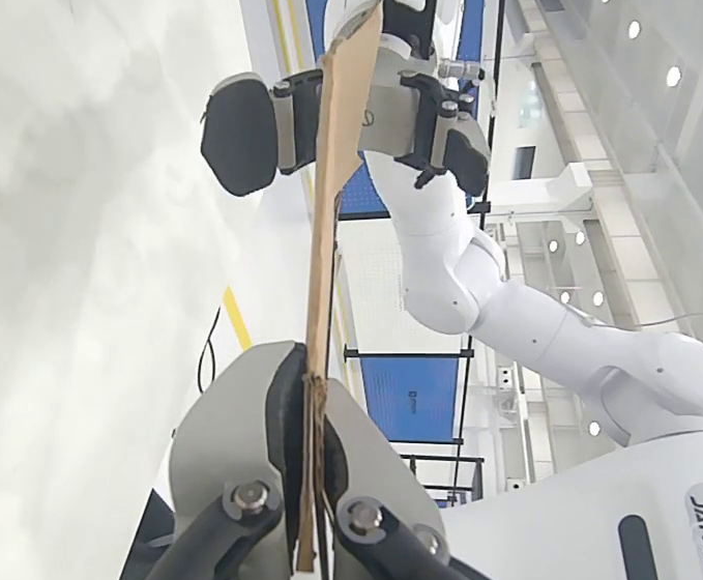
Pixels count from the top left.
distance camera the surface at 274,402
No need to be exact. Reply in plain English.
The depth is 0.1 m.
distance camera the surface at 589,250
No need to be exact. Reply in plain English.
The depth is 6.1 m.
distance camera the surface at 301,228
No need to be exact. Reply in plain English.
The depth is 3.4 m.
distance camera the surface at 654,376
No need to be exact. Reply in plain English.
The depth is 0.6 m.
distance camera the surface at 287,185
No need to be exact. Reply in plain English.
The depth is 3.1 m.
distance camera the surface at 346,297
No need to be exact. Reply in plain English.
The depth is 4.4 m.
